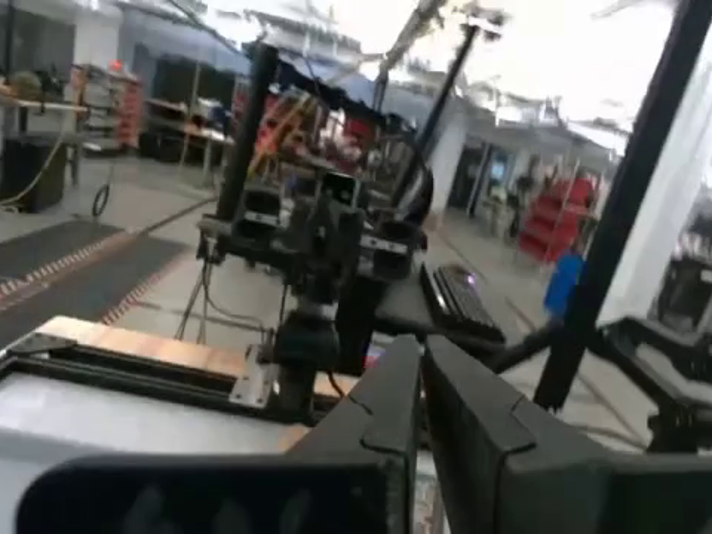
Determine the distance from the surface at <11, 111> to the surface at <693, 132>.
about 521 centimetres
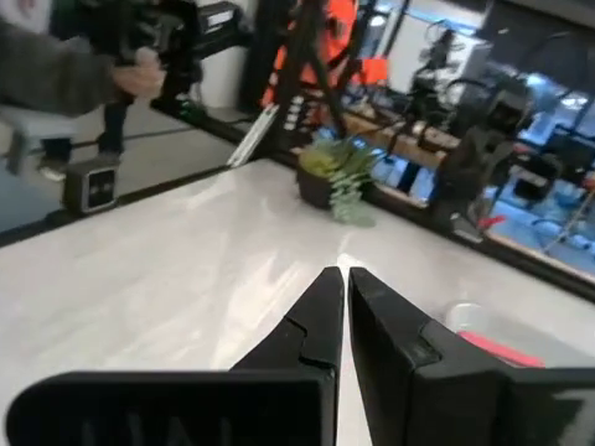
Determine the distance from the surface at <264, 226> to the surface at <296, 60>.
about 36 centimetres
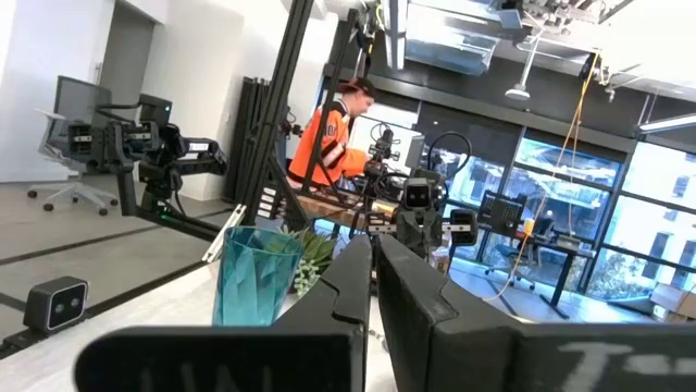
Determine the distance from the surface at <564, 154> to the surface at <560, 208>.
about 69 centimetres
